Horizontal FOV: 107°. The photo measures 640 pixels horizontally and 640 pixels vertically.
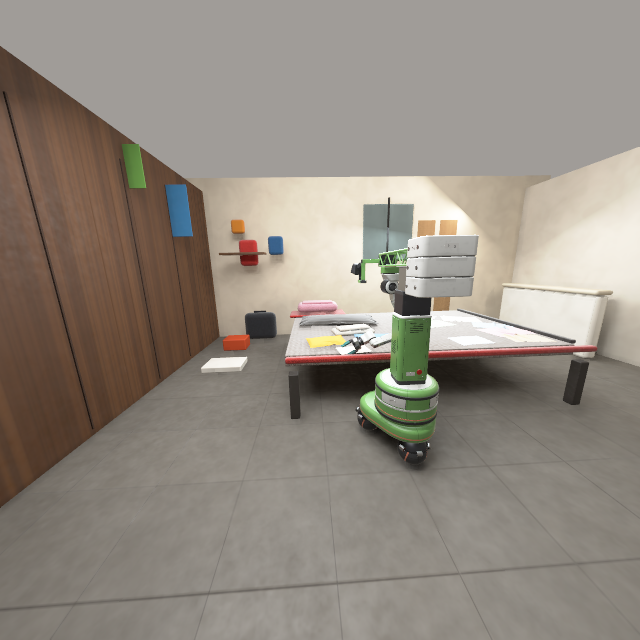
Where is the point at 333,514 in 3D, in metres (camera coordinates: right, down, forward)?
(0.069, 0.990, 1.204)

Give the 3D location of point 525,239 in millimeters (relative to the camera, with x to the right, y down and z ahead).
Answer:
(3636, -1424, 4187)

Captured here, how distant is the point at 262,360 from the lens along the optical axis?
324.8cm

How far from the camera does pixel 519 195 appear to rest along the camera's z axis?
4.17 metres

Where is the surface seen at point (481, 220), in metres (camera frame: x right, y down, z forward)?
(2.885, -1.778, 4.229)

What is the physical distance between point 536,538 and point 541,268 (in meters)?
4.32

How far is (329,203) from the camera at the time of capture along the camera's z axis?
404.7 cm

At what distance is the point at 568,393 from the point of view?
208.6cm

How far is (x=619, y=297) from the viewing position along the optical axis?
2.94 m

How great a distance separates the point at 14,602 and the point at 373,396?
6.180ft

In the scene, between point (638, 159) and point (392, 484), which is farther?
point (638, 159)

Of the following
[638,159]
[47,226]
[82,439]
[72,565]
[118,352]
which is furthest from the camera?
[638,159]

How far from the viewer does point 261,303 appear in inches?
171.63

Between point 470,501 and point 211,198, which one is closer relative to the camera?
point 470,501

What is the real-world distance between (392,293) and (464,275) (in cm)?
75.1

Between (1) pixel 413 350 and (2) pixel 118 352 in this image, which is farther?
(2) pixel 118 352

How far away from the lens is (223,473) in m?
1.46

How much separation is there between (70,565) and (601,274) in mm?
5479

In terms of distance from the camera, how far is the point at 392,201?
4.09 m

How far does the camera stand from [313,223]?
13.465 ft

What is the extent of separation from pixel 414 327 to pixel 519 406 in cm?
154.9

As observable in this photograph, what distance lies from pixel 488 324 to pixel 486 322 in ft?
0.38

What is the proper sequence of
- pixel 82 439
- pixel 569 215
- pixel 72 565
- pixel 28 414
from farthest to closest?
1. pixel 569 215
2. pixel 82 439
3. pixel 28 414
4. pixel 72 565
